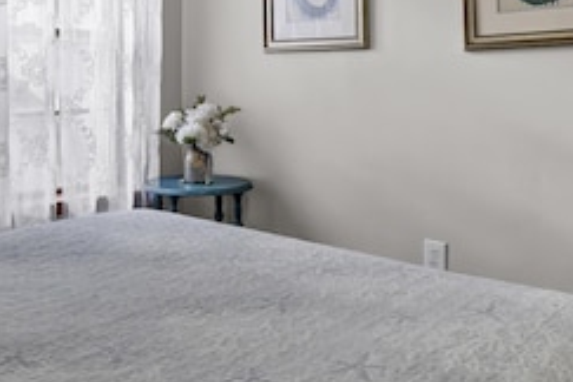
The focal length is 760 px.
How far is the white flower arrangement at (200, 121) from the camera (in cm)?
309.6
